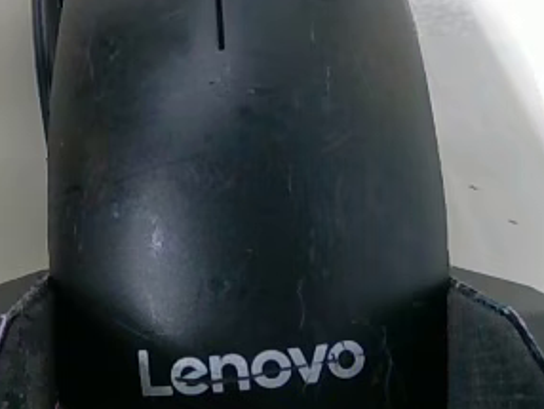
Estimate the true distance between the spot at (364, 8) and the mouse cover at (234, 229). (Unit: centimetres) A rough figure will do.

4

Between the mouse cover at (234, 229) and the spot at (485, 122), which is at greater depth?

spot at (485, 122)

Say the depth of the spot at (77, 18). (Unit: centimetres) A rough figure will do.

11

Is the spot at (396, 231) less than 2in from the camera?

no

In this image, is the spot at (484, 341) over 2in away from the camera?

yes

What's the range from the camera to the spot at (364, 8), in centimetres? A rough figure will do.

10

